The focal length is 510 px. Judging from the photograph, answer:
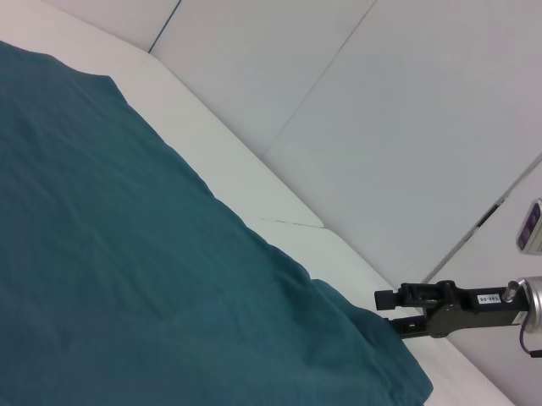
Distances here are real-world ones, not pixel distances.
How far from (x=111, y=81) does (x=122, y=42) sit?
0.34 m

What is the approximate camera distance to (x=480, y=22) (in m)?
0.79

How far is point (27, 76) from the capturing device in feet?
1.89

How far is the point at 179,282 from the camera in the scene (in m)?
0.42

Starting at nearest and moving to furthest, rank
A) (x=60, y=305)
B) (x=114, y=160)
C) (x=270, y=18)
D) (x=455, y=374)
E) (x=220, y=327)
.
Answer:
(x=60, y=305), (x=220, y=327), (x=114, y=160), (x=455, y=374), (x=270, y=18)

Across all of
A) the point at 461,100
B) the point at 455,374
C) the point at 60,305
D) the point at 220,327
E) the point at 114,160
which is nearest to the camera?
the point at 60,305

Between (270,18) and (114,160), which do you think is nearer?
(114,160)

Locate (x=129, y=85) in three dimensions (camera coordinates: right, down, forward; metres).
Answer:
(-0.214, -0.191, 0.821)

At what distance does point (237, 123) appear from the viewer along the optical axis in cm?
101.3

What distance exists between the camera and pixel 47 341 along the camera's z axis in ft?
0.93

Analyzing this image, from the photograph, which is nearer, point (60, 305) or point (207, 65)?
point (60, 305)

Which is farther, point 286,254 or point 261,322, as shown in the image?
point 286,254

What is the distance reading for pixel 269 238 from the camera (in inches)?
25.81

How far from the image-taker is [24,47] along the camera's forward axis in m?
0.66

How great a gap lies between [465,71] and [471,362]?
17.27 inches

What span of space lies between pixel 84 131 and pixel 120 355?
12.45 inches

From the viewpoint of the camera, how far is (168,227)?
0.49 meters

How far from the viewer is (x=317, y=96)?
3.041ft

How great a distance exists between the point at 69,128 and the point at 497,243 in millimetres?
598

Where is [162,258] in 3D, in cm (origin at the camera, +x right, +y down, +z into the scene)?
(-8.7, 4.4, 43.8)

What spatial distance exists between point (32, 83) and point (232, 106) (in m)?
0.49

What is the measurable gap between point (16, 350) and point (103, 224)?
16.8 cm

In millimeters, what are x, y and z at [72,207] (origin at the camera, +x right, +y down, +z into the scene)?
(-154, 1, 416)
